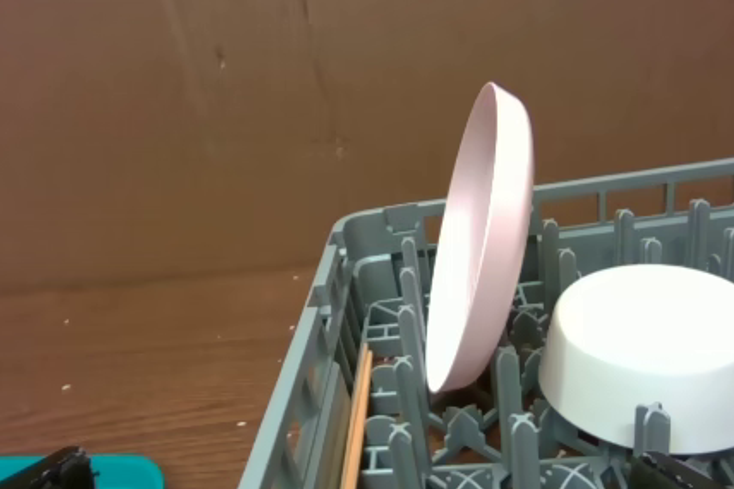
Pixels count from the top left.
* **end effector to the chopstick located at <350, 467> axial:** 17.1 centimetres
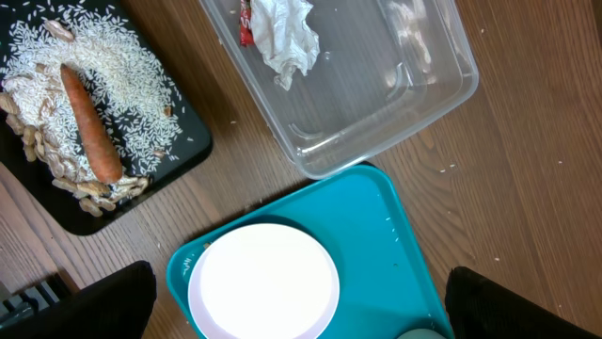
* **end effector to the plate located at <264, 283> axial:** 21.6 centimetres
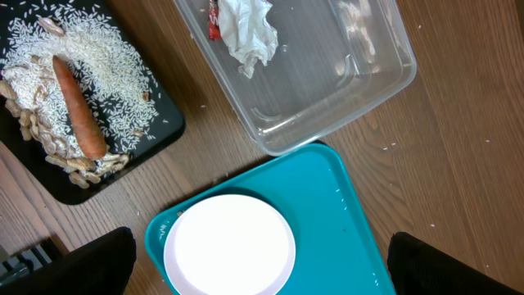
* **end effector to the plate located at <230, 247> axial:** 21.1 centimetres
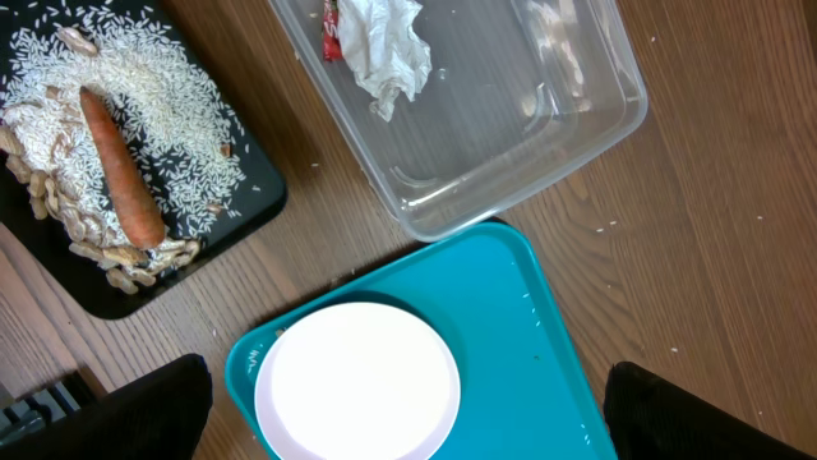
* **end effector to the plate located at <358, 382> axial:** 21.1 centimetres
